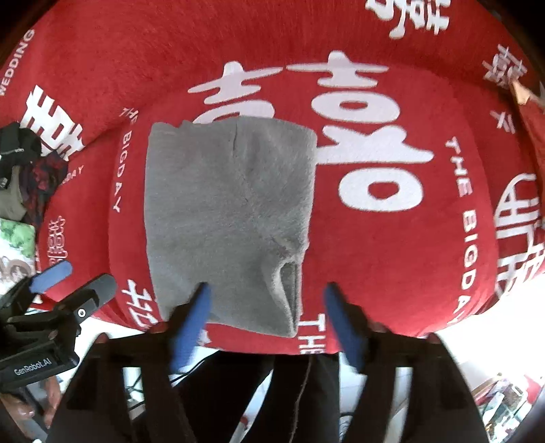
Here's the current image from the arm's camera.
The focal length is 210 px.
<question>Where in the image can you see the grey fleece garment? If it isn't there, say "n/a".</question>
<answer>[228, 211]</answer>
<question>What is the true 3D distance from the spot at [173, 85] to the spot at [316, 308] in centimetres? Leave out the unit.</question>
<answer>48.3</answer>
